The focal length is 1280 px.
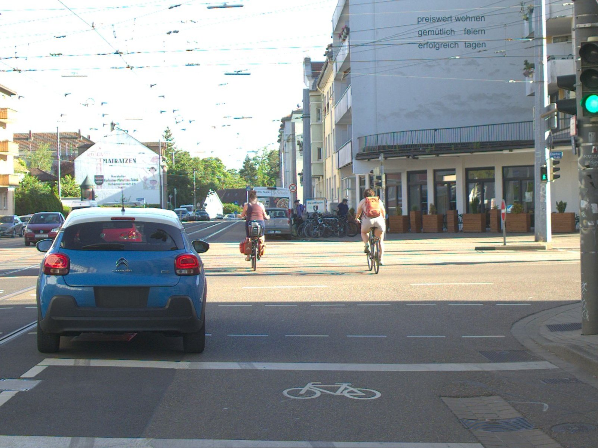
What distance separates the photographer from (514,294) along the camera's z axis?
2075cm

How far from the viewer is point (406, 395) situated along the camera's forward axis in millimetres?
10677

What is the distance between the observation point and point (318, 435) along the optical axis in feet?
29.3

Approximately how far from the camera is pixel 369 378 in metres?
11.8

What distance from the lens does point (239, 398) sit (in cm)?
1040

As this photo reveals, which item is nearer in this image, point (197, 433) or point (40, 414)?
point (197, 433)

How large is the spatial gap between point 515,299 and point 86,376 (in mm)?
10152

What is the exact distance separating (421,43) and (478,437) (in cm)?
5673

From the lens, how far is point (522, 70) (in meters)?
64.7

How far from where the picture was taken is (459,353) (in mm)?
13559

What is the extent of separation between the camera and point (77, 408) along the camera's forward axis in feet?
31.8

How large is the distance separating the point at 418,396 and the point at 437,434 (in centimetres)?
168

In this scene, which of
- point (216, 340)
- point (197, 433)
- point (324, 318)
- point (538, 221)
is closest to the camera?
point (197, 433)

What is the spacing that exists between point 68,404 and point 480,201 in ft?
171

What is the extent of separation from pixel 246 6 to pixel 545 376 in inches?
1855

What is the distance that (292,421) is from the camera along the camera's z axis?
936 cm

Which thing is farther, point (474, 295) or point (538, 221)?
point (538, 221)

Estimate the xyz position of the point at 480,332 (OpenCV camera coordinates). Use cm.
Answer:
(220, 130, 1551)

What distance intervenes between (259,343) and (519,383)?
12.2 ft

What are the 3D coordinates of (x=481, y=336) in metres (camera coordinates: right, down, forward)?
(2.14, 1.31, 15.05)

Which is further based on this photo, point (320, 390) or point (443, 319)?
point (443, 319)

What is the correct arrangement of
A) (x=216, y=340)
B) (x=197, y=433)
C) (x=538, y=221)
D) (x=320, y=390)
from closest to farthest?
1. (x=197, y=433)
2. (x=320, y=390)
3. (x=216, y=340)
4. (x=538, y=221)

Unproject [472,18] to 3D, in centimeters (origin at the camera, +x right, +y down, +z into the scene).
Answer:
(876, -1028, 6452)
